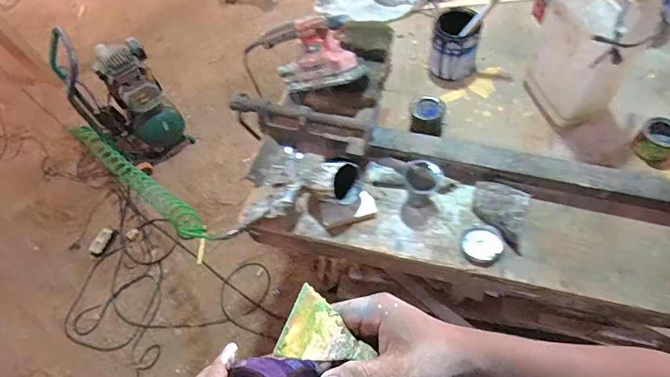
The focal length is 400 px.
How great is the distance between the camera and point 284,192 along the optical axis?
76.6cm

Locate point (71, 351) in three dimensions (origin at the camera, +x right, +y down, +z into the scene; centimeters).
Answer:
(-95.8, 59.6, 153.8)

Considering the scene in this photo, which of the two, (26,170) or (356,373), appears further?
(26,170)

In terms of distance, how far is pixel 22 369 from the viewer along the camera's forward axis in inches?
60.51

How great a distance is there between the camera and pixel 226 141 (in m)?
1.92

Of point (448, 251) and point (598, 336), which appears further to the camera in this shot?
point (598, 336)

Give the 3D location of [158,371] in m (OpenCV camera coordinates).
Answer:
(-0.618, 0.644, 1.463)

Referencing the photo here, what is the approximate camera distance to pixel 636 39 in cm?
62.6

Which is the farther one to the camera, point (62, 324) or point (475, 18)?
point (62, 324)

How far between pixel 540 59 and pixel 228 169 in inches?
55.35

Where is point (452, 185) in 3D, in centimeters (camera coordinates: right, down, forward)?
(24.1, -0.7, 80.0)

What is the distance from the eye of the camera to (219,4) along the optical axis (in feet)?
7.66

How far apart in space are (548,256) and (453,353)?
466 millimetres

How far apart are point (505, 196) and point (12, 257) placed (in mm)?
2030

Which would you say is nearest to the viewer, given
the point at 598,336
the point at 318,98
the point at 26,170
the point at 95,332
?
the point at 318,98

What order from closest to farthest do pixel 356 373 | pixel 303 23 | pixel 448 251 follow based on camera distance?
pixel 356 373
pixel 448 251
pixel 303 23

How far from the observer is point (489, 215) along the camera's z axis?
737mm

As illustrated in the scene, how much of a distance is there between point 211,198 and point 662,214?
1.58 metres

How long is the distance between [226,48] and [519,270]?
6.426 feet

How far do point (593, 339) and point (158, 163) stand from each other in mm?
1848

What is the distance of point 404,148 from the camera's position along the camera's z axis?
811 mm

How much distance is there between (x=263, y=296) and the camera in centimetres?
154.9

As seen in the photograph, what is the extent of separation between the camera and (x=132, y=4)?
249.5cm
